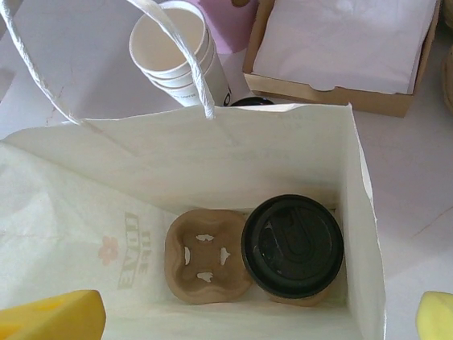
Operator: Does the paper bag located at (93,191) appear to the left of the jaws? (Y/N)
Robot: Y
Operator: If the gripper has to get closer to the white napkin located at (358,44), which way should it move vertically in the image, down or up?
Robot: Up
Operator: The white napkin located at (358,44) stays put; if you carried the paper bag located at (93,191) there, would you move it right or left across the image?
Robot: Right
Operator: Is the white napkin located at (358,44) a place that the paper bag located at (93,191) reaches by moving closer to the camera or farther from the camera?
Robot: Farther
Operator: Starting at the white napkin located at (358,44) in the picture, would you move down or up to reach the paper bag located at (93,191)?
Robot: Down
